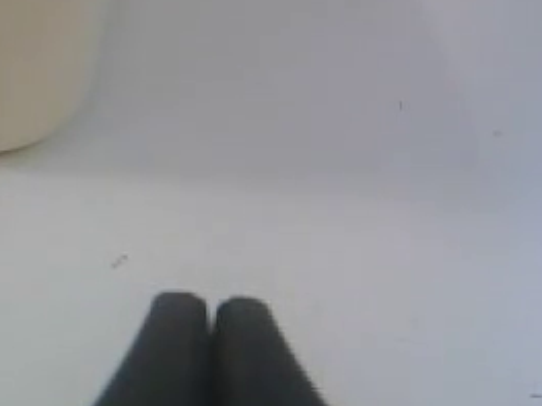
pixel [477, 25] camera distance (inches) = 20.7
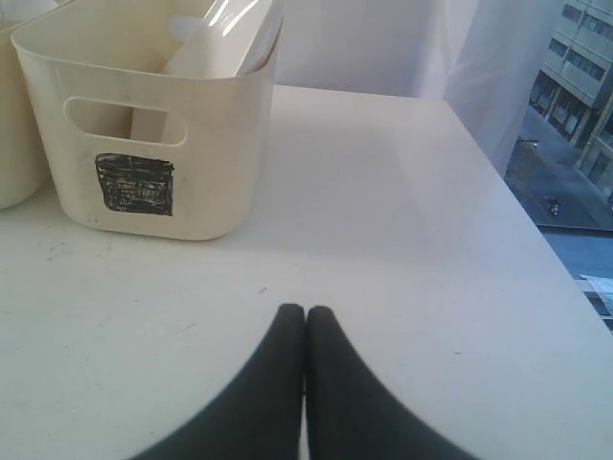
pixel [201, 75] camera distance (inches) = 19.3
